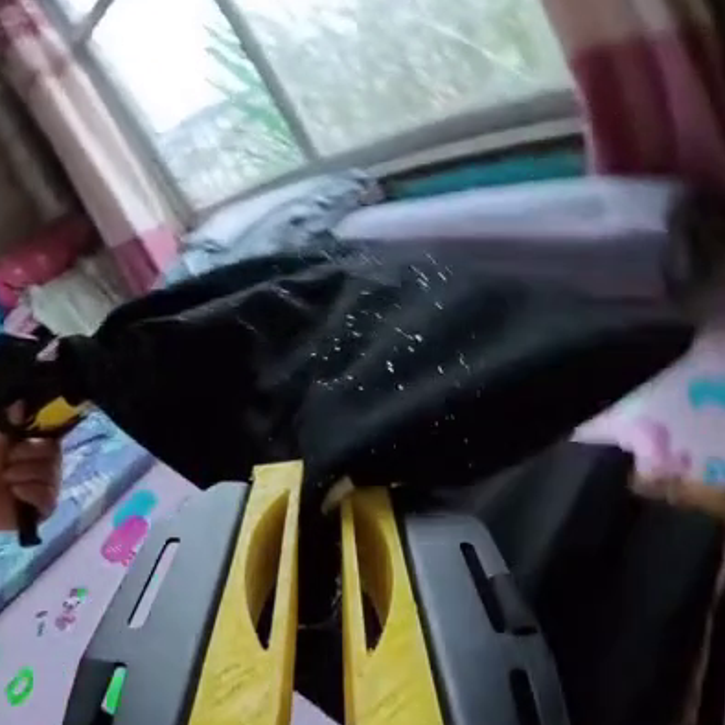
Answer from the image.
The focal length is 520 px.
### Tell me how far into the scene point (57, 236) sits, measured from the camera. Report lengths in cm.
268.9

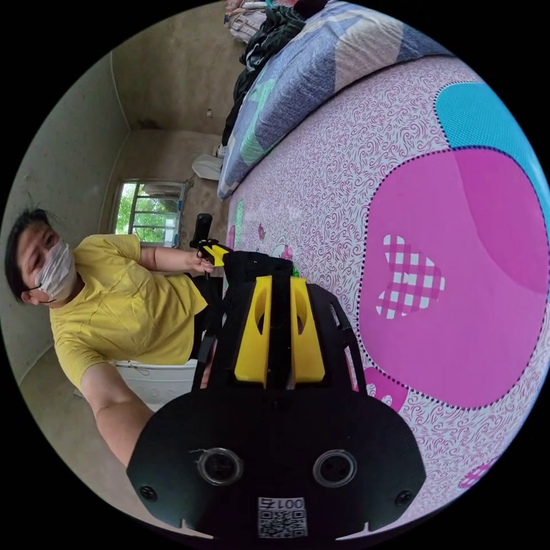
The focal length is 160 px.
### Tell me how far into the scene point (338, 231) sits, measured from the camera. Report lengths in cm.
14.0

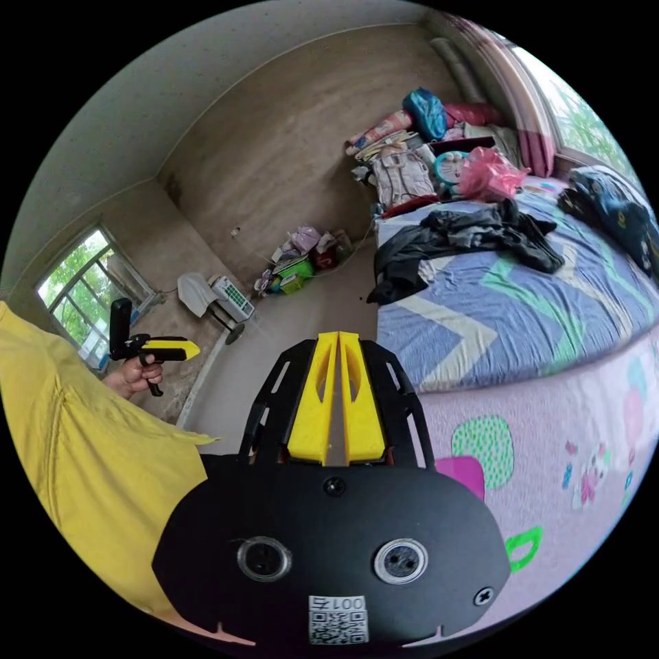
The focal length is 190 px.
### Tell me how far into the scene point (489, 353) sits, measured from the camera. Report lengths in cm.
31.4

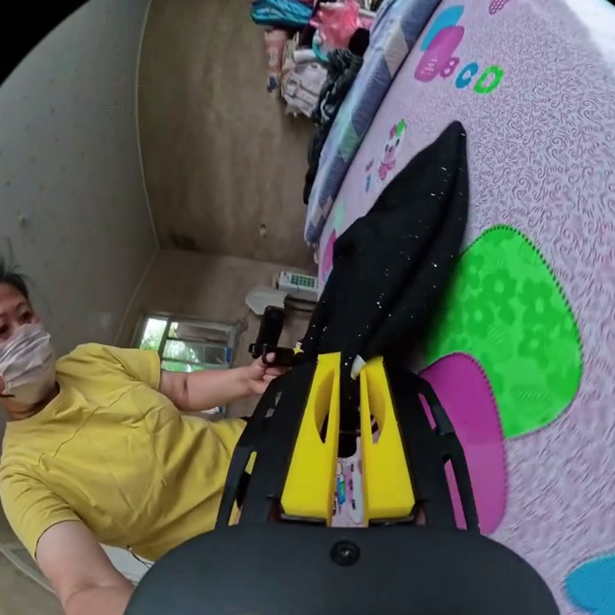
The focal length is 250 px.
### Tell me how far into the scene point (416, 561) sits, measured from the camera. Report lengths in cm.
3.0

